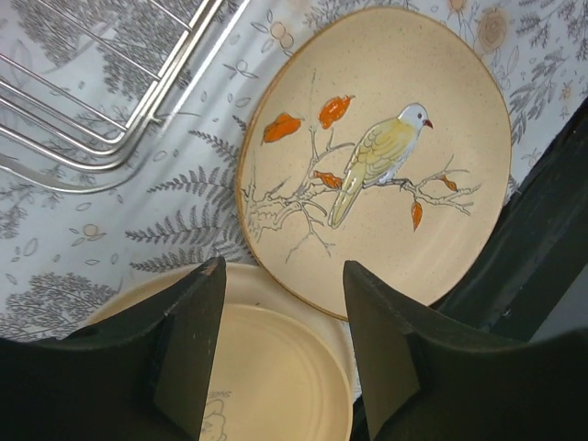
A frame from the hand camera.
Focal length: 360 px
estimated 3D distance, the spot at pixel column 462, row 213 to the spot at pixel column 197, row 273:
22.3 cm
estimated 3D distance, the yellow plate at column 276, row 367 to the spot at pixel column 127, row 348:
20.3 cm
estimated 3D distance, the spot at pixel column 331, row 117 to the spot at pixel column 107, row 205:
14.6 cm
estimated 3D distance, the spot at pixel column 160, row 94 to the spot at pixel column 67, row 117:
5.1 cm
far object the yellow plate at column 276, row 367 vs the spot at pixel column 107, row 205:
The yellow plate at column 276, row 367
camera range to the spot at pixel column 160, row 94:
20.5 cm
